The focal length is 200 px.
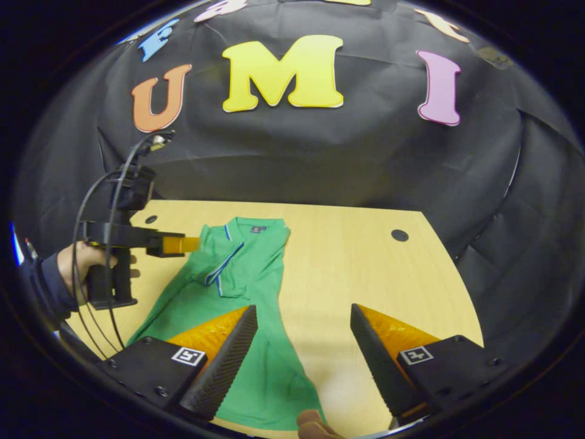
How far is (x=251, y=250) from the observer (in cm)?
47.0

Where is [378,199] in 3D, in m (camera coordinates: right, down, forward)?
(0.288, -0.080, 0.613)

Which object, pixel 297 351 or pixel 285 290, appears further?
pixel 285 290

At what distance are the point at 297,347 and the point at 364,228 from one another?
40.8cm

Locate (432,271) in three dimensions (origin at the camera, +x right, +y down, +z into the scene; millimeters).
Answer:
(347, 144, 384)

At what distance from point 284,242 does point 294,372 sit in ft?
1.123

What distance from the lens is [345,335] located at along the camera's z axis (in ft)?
0.923

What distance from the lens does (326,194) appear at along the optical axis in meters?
0.629

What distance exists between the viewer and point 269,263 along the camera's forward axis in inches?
17.01

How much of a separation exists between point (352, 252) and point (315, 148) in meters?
0.341

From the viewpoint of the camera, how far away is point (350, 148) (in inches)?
20.32

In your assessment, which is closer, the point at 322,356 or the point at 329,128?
the point at 322,356

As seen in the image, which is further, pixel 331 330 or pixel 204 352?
pixel 331 330

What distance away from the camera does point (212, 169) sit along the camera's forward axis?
0.610 m

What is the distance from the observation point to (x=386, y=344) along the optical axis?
79 mm

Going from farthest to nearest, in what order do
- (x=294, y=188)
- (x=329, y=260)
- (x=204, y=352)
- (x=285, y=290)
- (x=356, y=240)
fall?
(x=294, y=188), (x=356, y=240), (x=329, y=260), (x=285, y=290), (x=204, y=352)

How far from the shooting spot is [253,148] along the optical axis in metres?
0.554

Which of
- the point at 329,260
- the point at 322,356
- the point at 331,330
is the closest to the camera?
the point at 322,356

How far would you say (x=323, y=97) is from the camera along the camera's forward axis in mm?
433

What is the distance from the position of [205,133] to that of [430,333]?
835 millimetres

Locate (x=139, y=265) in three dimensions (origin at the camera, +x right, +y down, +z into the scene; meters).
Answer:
(-0.422, 0.137, 0.404)

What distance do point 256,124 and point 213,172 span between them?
236 mm

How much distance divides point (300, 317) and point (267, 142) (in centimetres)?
51.6
